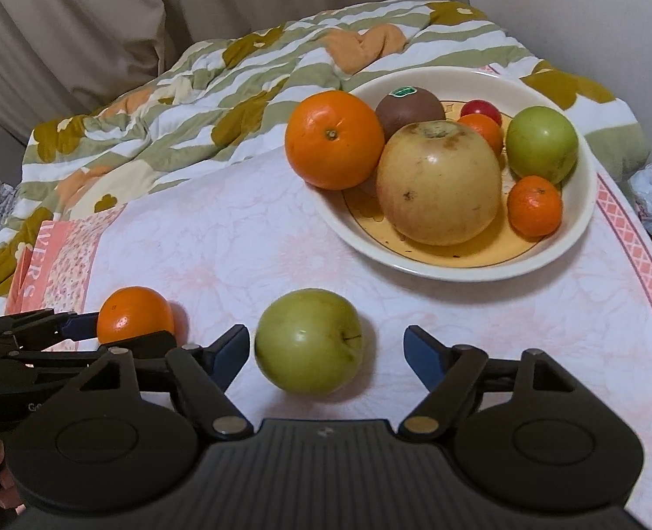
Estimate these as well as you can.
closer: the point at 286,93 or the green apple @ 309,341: the green apple @ 309,341
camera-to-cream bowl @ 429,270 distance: 15.1 centimeters
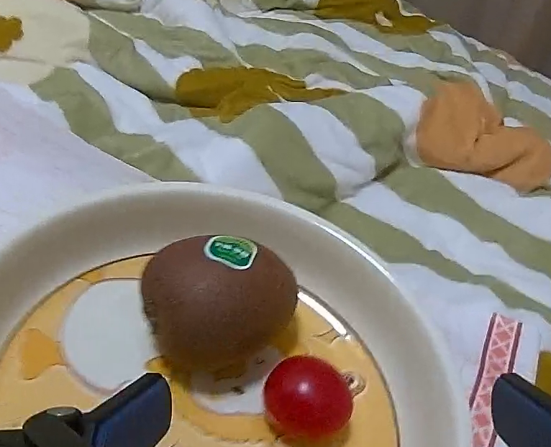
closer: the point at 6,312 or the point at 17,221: the point at 6,312
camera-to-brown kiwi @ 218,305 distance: 18.9 centimeters
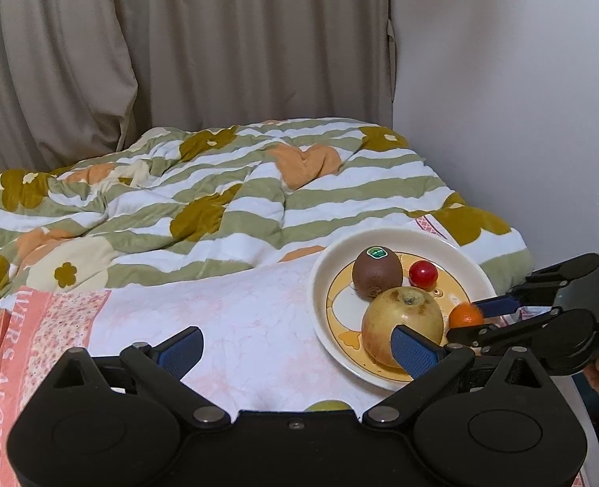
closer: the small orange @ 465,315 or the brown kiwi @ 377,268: the small orange
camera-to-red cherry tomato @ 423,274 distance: 29.5 centimeters
